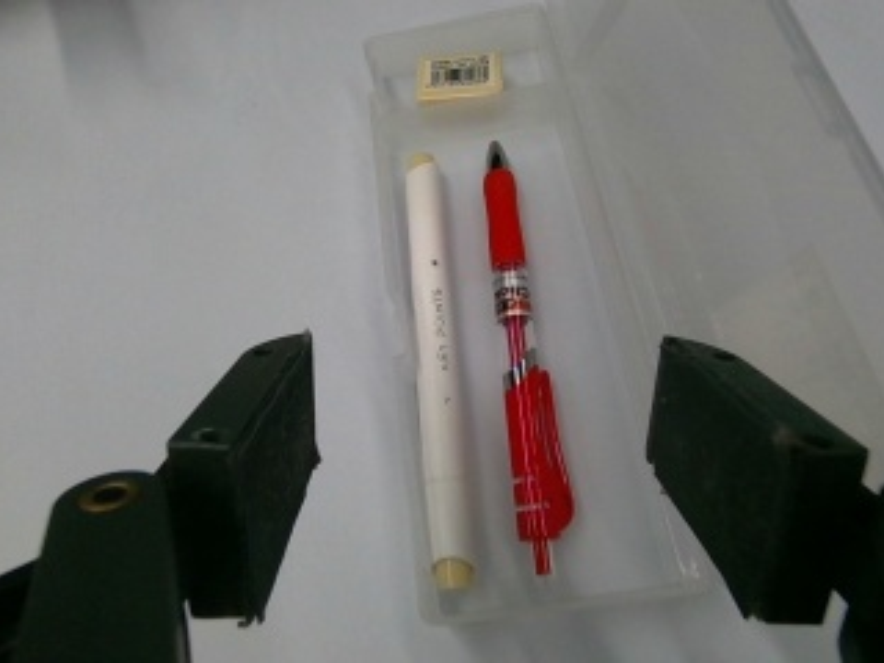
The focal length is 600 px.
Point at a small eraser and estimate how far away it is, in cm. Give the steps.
Pixel: (457, 75)
Edge pixels: (419, 81), (501, 72)
Span in pixels = √((501 - 419)² + (81 - 72)²) = 82 px
Physical span ≈ 3.2 cm
Depth = focal length · physical span / span in pixels = 600 · 3.2 / 82 = 23.4 cm
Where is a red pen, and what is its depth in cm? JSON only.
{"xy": [545, 506], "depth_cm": 16.4}
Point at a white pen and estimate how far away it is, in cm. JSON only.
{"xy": [440, 393], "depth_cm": 17.8}
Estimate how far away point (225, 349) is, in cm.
21.1
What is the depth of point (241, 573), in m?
0.071
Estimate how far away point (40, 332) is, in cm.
22.7
